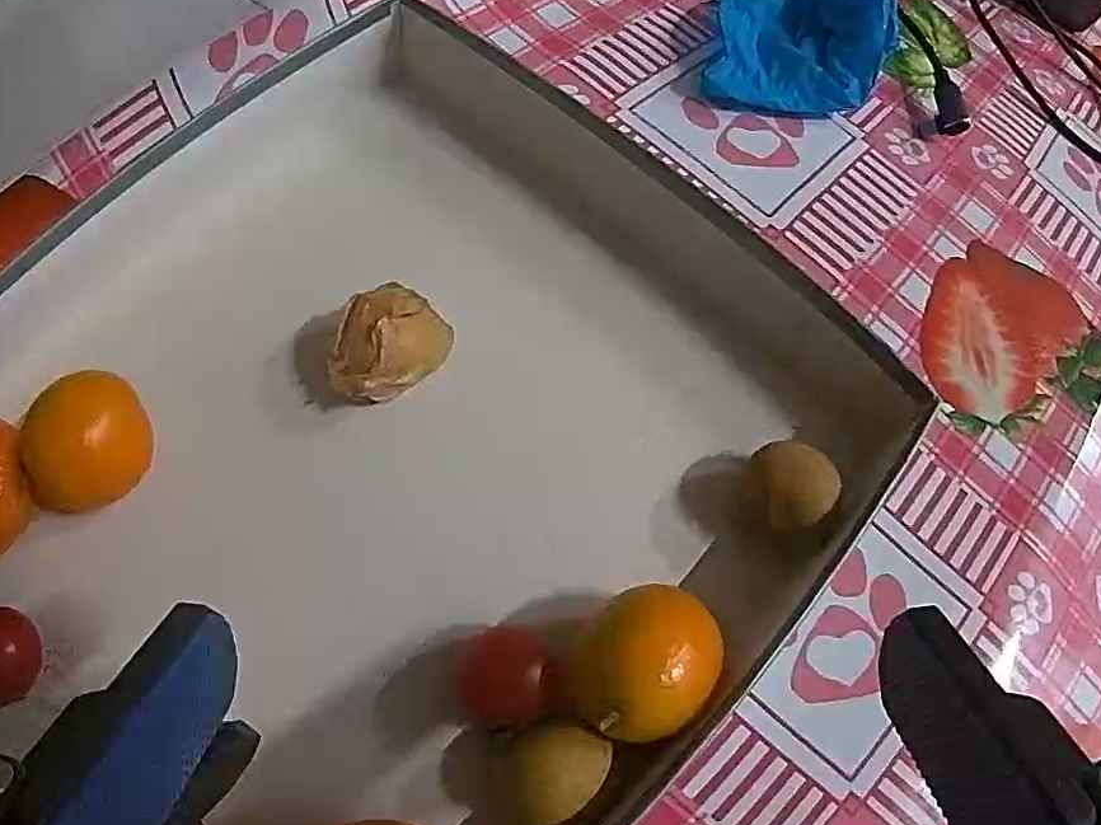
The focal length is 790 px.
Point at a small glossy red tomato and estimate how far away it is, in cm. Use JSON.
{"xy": [1, 656], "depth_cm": 14.5}
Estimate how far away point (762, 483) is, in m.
0.19
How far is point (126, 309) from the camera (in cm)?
21.1
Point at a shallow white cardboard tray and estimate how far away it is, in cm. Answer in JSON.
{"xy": [548, 103], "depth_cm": 22.0}
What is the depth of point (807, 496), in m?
0.18
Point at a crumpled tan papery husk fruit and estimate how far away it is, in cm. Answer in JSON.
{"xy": [389, 341], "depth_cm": 18.6}
